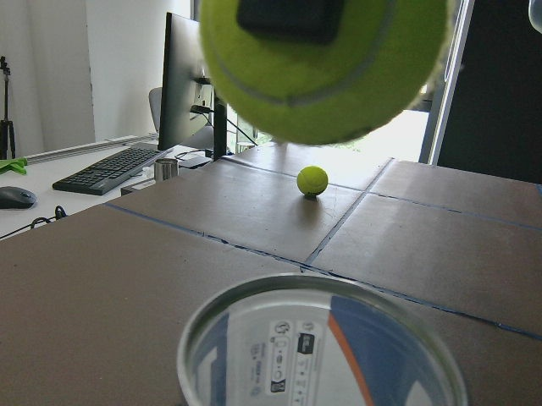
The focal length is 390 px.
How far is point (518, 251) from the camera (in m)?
0.680
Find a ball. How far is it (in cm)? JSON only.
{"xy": [322, 68], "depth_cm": 11.3}
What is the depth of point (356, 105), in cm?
11.5
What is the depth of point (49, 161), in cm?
124.8
